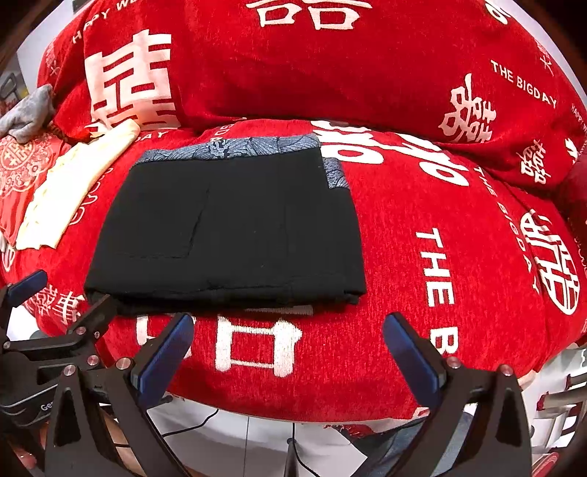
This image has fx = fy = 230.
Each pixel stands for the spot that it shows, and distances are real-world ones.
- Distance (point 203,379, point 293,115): 51 cm
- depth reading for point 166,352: 8 cm
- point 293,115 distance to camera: 44 cm
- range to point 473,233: 26 cm
